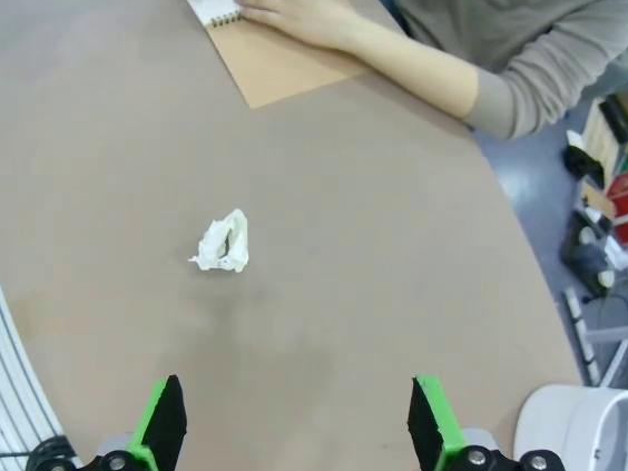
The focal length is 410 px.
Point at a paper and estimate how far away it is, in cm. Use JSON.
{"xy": [225, 242], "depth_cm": 38.2}
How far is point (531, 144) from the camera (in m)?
1.67
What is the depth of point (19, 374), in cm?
45.8
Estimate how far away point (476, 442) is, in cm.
9.5
